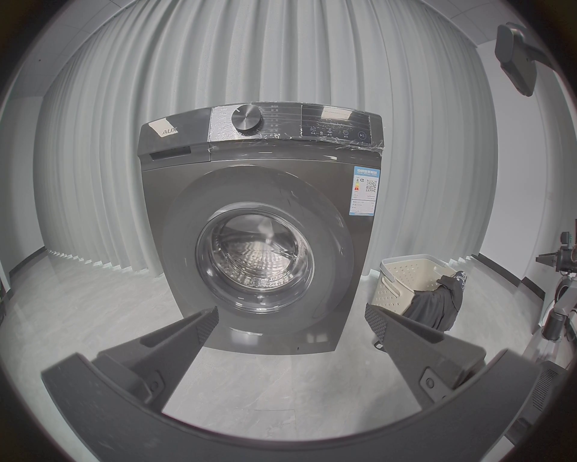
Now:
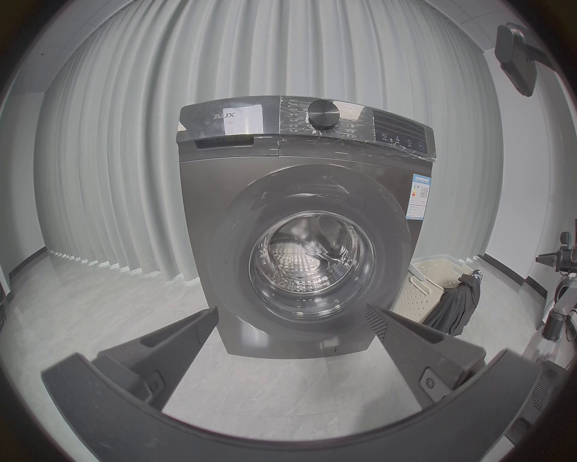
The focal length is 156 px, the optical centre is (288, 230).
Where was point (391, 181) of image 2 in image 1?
[326, 175]
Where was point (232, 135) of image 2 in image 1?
[174, 147]
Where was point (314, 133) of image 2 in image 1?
[237, 136]
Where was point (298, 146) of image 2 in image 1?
[226, 151]
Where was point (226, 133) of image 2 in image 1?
[170, 145]
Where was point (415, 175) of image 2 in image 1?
[357, 168]
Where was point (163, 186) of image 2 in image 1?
hidden
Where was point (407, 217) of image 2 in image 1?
[351, 212]
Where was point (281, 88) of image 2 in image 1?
[255, 92]
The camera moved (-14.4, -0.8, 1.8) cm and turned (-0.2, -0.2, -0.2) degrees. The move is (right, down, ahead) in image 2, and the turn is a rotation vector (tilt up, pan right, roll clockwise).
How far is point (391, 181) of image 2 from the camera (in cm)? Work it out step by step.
Match in image 1: (326, 175)
Lens distortion: too large to triangulate
Depth by eye ≈ 29.4 cm
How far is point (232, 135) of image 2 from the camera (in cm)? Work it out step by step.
Match in image 1: (174, 147)
Lens distortion: too large to triangulate
Depth by eye ≈ 25.2 cm
